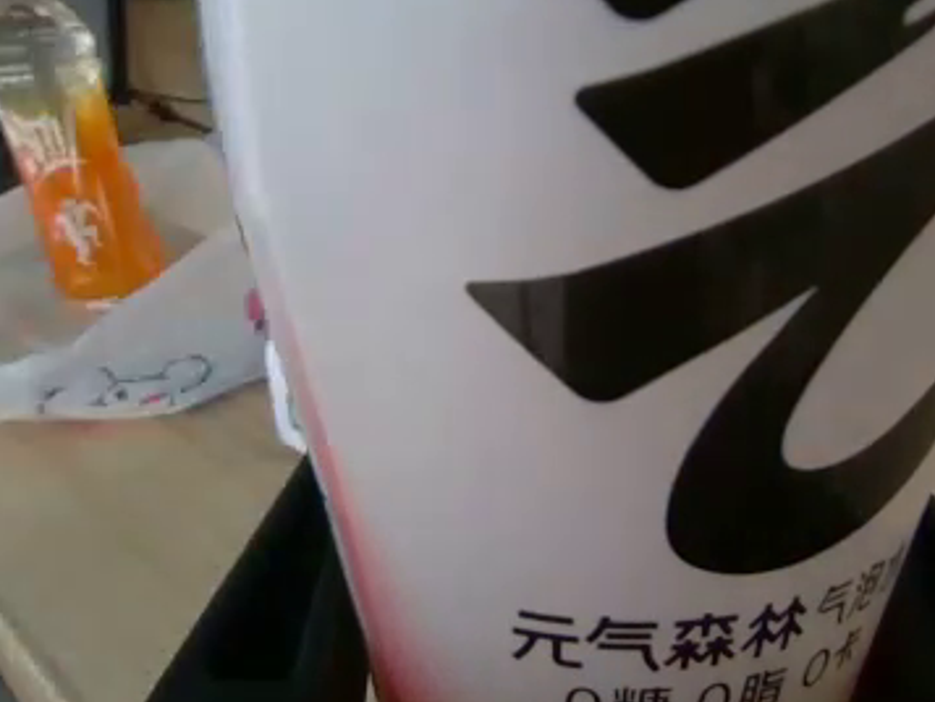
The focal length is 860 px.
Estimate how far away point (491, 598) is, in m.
0.070
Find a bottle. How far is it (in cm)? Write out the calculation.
Position in the image: (32, 58)
Opposite edges: (15, 154), (112, 121)
Span in the image = √((112 - 15)² + (154 - 121)²) = 102 px
Physical span ≈ 5.6 cm
Distance = focal length · physical span / span in the image = 860 · 5.6 / 102 = 47.2 cm
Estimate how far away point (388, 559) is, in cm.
7.2
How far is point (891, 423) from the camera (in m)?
0.064
